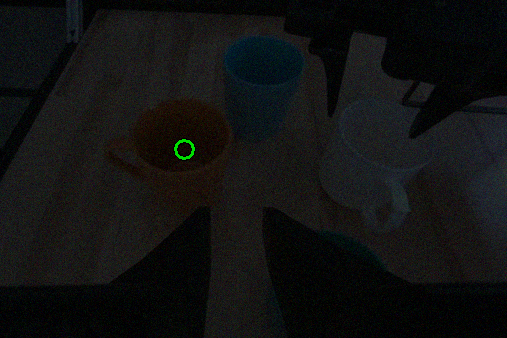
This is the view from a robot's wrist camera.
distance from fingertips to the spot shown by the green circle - 8.7 inches
